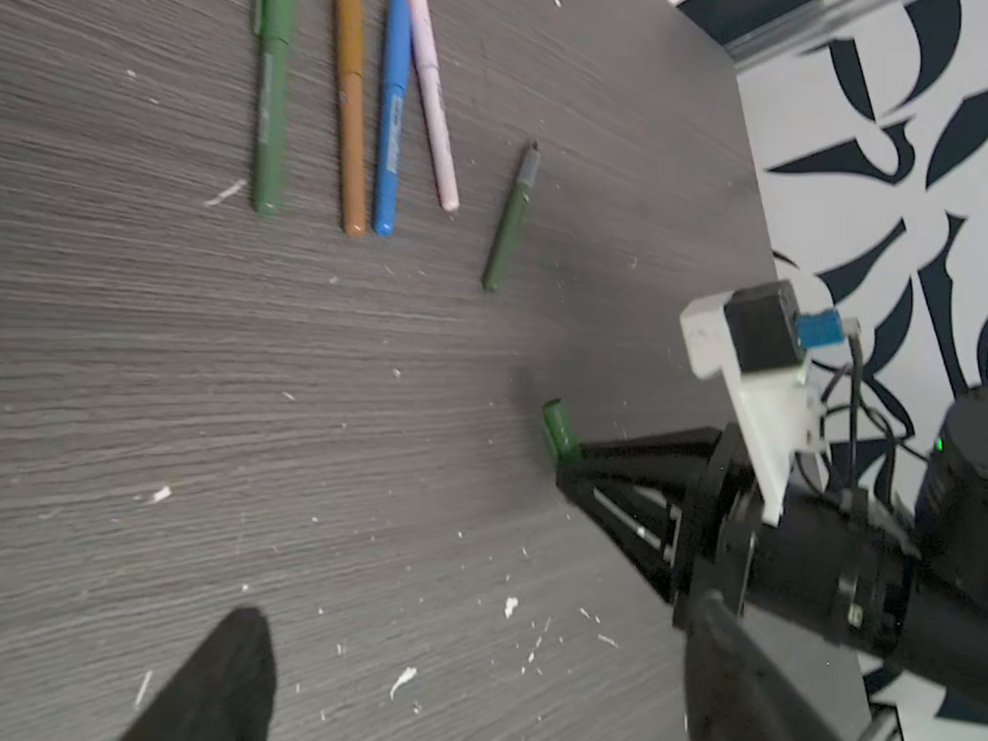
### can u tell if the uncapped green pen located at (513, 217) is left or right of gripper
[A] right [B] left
[A] right

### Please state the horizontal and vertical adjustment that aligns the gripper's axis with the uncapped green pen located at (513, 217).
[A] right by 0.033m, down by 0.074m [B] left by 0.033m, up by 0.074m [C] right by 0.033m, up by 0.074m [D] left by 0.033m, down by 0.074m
[A] right by 0.033m, down by 0.074m

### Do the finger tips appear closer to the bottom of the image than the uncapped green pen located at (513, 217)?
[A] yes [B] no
[A] yes

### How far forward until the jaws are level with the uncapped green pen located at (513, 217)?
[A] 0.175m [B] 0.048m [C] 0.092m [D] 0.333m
[D] 0.333m

